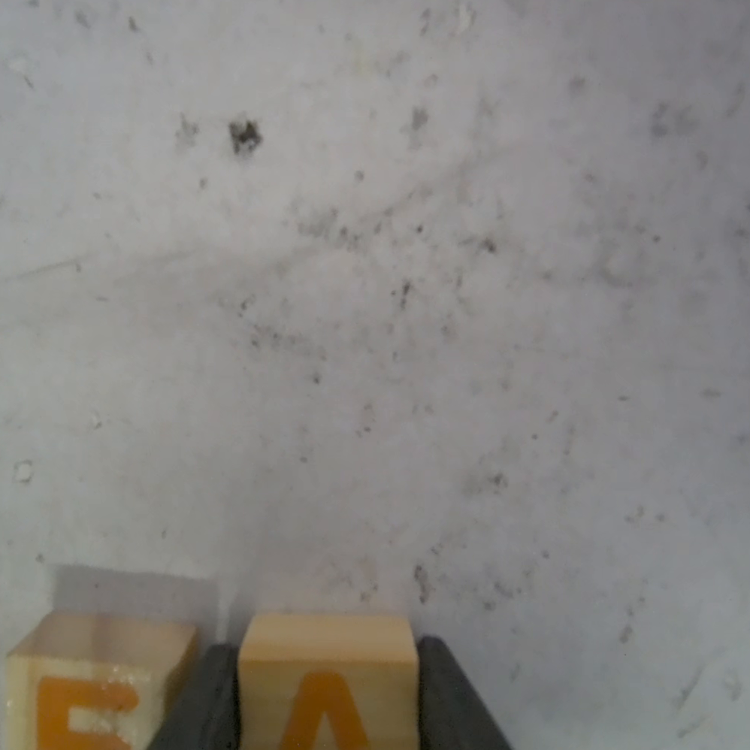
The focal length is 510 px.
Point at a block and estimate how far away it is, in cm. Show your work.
Position in the image: (325, 669)
Edge pixels: (241, 720), (417, 723)
Size in the image = √((417 - 241)² + (723 - 720)²) = 176 px
Actual size ≈ 3.0 cm
Depth = focal length · actual size / size in the image = 510 · 3.0 / 176 = 8.7 cm
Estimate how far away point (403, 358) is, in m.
0.09
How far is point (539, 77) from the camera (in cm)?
8.8
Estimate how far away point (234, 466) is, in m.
0.10
